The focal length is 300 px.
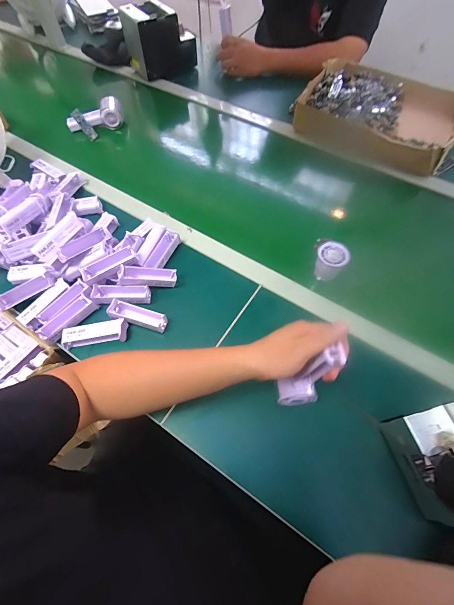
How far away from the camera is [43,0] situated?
1056 mm

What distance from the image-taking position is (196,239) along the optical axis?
2.067ft

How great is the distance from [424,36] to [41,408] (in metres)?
2.195

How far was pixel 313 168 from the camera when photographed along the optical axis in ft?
7.539

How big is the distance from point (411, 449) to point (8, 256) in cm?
72.1

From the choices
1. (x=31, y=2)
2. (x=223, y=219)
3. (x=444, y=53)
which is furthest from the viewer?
(x=223, y=219)

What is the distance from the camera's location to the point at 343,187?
2.331 m

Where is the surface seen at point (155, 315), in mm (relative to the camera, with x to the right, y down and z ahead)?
(-124, 23, 513)

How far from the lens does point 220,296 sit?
1.836 ft

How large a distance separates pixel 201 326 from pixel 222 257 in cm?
16.5

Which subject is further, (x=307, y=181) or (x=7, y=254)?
(x=307, y=181)

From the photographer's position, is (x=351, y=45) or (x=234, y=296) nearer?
(x=234, y=296)

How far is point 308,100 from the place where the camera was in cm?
80.1

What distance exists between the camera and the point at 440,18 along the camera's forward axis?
4.694 feet

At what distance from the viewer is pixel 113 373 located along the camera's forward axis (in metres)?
0.392

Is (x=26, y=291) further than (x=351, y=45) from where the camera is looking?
No

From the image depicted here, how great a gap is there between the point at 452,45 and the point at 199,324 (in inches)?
78.78

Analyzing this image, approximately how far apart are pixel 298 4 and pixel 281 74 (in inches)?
13.25

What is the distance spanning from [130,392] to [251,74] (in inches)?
39.52

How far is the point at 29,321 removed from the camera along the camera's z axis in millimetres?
525

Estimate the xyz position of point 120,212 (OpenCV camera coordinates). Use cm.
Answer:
(-23.8, -20.1, 66.6)

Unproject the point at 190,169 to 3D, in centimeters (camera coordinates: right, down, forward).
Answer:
(-26.6, -96.7, 217.3)

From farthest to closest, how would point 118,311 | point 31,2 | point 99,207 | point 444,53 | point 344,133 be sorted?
point 444,53
point 31,2
point 344,133
point 99,207
point 118,311
